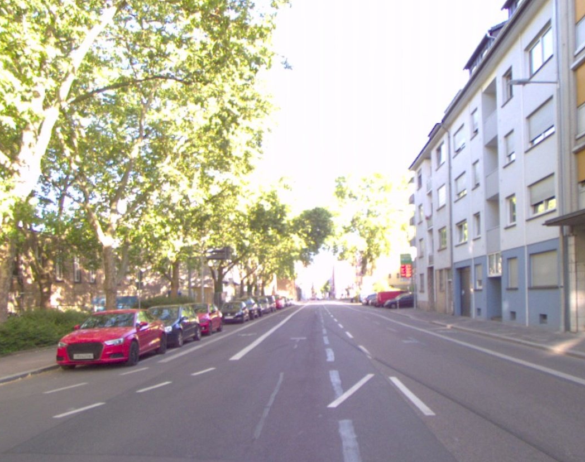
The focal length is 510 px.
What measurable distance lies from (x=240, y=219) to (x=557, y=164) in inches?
834

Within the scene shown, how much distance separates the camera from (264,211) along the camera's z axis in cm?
3290

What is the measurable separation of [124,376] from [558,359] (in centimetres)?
1064

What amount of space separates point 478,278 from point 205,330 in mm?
15243

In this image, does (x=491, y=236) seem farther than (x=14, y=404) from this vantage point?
Yes

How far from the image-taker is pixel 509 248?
74.3 feet

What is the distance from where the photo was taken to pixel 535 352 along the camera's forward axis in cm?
1406

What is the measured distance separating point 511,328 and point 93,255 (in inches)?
1542

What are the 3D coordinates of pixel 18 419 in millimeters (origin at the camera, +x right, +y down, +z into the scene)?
(-4087, 2858, 7460)

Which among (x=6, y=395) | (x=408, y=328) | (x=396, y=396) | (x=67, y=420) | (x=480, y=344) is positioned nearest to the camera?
(x=67, y=420)

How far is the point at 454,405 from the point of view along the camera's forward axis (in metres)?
7.25

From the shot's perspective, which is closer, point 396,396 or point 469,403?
point 469,403

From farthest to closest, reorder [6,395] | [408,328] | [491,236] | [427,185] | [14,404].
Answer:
[427,185]
[491,236]
[408,328]
[6,395]
[14,404]

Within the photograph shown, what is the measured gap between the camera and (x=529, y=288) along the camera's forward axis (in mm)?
20313

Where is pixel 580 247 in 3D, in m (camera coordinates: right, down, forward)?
(9.57, 0.61, 16.54)

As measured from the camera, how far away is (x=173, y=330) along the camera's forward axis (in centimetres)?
1666

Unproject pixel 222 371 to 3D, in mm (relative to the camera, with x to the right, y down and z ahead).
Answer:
(-1587, 3264, 11439)

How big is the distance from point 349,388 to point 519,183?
16223 millimetres

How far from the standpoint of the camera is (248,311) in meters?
33.6

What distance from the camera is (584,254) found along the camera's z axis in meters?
16.5

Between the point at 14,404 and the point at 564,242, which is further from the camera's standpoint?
the point at 564,242

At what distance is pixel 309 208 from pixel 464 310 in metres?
27.7

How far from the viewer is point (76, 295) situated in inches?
2009
